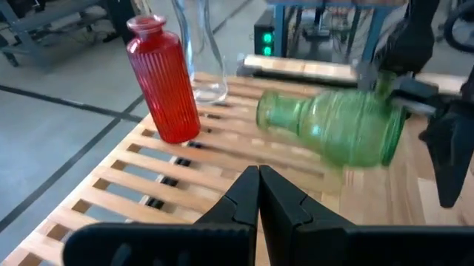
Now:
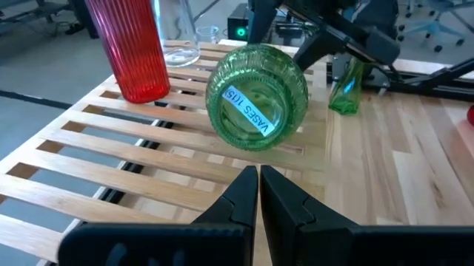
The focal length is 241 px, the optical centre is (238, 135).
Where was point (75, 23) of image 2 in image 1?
[112, 31]
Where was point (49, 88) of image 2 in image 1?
[88, 93]
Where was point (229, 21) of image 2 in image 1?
[256, 28]
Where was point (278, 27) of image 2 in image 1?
[305, 31]
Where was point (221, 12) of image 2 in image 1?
[248, 16]
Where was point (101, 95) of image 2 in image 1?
[141, 134]
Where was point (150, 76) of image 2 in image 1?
[184, 121]
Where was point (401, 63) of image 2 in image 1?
[432, 80]
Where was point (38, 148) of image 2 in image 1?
[93, 185]
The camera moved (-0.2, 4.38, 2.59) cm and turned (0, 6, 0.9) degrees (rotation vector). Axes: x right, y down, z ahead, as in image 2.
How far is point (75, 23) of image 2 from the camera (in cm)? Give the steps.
Match in image 1: (112, 31)
Lens distortion: small
Without the rotation = (112, 31) rotated by (0, -6, -0.9) degrees = (76, 27)
Disparity in y = 27 − 23 = 4 px, too small to triangulate
Depth by eye ≈ 306.5 cm
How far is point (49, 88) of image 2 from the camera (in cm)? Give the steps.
Match in image 1: (88, 93)
Lens distortion: small
Without the rotation = (88, 93) rotated by (0, -6, -0.9) degrees = (50, 93)
Disparity in y = 93 − 88 = 5 px, too small to triangulate
Depth by eye ≈ 213.1 cm
